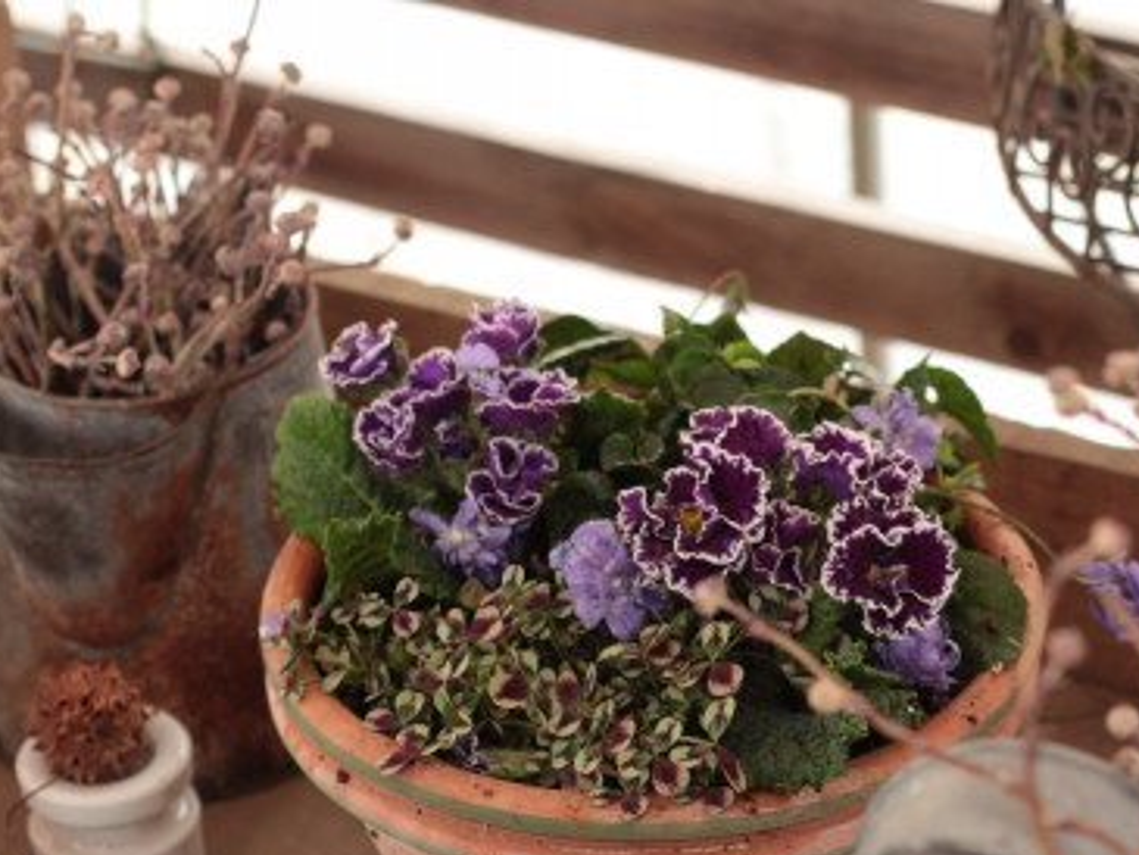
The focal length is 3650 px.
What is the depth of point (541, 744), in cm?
109.6
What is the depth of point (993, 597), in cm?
112.8
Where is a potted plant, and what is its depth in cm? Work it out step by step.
Pixel: (600, 647)
Endpoints: (307, 397), (850, 828)
Apparent span = √((850 - 307)² + (828 - 397)²) = 693 px
Physical span ≈ 21.1 cm
Depth = focal length × physical span / apparent span = 3650 × 21.1 / 693 = 111.1 cm
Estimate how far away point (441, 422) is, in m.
1.13
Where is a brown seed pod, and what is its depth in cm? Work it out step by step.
Pixel: (88, 722)
Endpoints: (60, 669), (120, 775)
Apparent span = √((120 - 60)² + (775 - 669)²) = 122 px
Physical span ≈ 3.9 cm
Depth = focal length × physical span / apparent span = 3650 × 3.9 / 122 = 116.7 cm
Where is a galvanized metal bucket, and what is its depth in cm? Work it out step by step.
Pixel: (129, 547)
Endpoints: (110, 404), (204, 791)
Apparent span = √((204 - 110)² + (791 - 404)²) = 398 px
Physical span ≈ 13.5 cm
Depth = focal length × physical span / apparent span = 3650 × 13.5 / 398 = 123.8 cm
